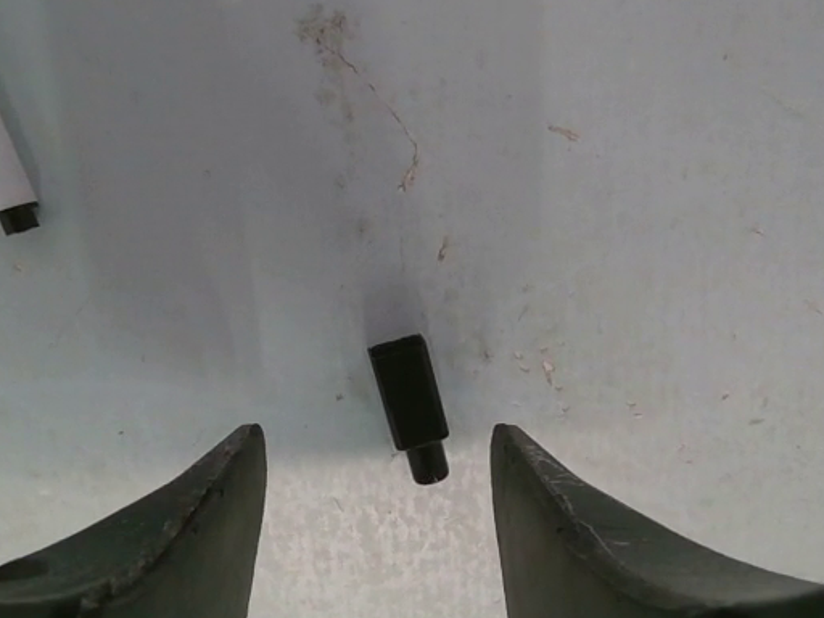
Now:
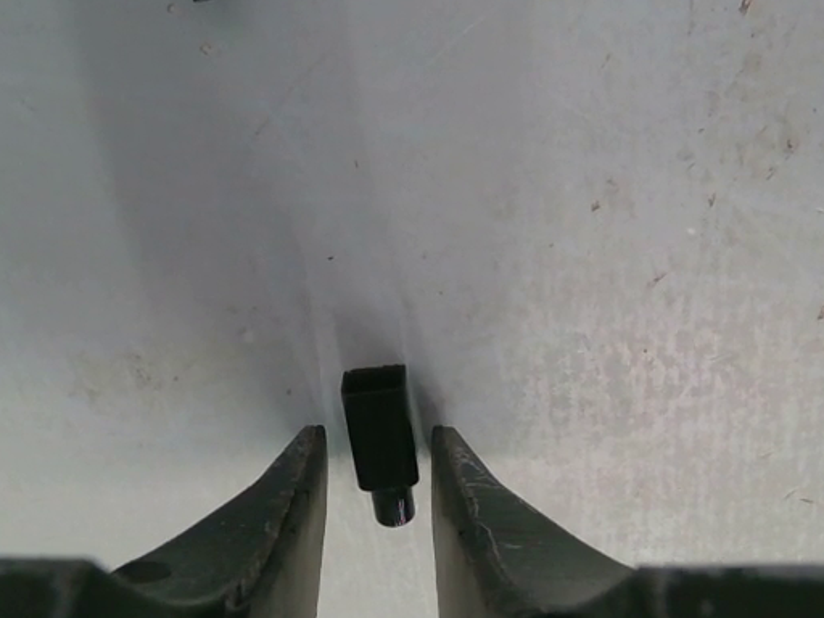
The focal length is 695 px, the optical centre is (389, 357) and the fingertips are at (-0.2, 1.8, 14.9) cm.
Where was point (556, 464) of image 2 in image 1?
[322, 608]
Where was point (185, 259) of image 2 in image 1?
out of view
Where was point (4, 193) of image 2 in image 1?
out of view
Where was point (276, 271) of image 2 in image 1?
[73, 442]
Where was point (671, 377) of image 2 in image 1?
[413, 534]
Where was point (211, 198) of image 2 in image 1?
[18, 382]
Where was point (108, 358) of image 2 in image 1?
out of view
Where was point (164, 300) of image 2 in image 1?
out of view
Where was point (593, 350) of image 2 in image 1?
[345, 511]
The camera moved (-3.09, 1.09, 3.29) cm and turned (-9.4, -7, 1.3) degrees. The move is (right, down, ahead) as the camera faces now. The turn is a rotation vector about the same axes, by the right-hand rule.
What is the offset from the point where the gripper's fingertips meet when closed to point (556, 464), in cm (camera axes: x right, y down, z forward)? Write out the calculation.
Same point in image 1: (322, 608)
Lens distortion: small
Corrected for the turn = (322, 608) rotated by (9.4, 7, -1.3) degrees = (413, 485)
Shift in x = 413 - 556 = -143 px
Pixels from centre = 413 - 389 = 24 px
Depth = (focal length × move right - pixels from centre × move ahead) / shift = (695 × (-3.09) - 24 × 3.29) / (-143) = (-2147.55 - 78.96) / (-143) = -2226.51 / (-143) = 15.6 cm
Right of the camera = (x - centre x) × depth / focal length = (556 - 389) × 15.6 / 695 = 3.7 cm
Down from the camera = (y - centre y) × depth / focal length = (464 - 357) × 15.6 / 695 = 2.4 cm
From the fingertips = (right, down, depth) - fingertips = (3.7, 2.4, 15.6) - (-0.2, 1.8, 14.9) = (3.9, 0.6, 0.7) cm
Would closing now pinch that exact spot? maybe
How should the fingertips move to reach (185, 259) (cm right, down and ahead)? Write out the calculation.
Same point in image 1: out of view, so can't triangulate
Depth ≈ 13.7 cm
Right of the camera = (x - centre x) × depth / focal length = (185 - 389) × 13.7 / 695 = -4.0 cm
Down from the camera = (y - centre y) × depth / focal length = (259 - 357) × 13.7 / 695 = -1.9 cm
From the fingertips = (right, down, depth) - fingertips = (-4.0, -1.9, 13.7) - (-0.2, 1.8, 14.9) = (-3.8, -3.7, -1.2) cm
Would closing now pinch that exact spot? no
